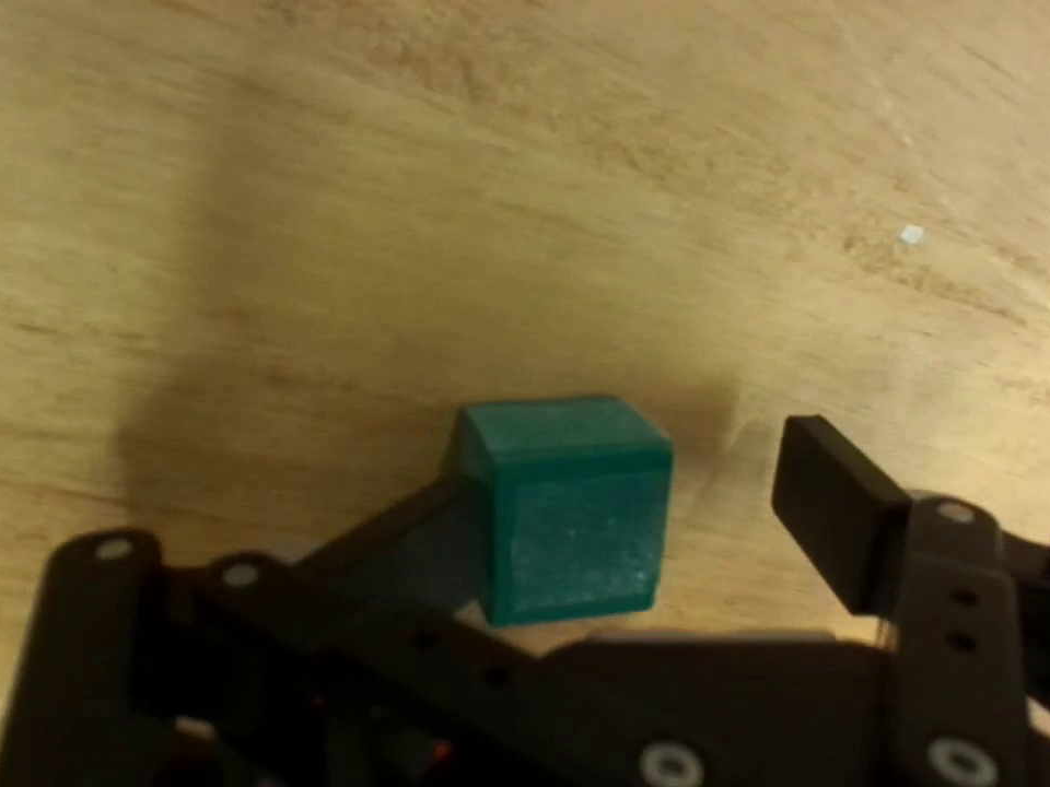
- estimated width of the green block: 34 millimeters
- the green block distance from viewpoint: 138 millimeters
